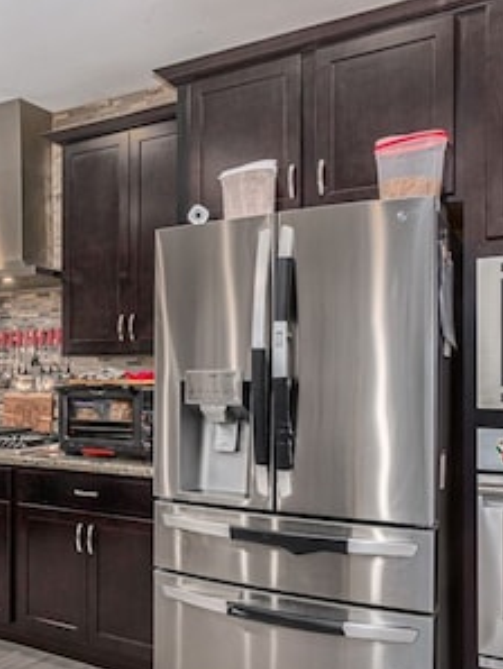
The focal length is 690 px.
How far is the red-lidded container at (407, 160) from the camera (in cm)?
221.9
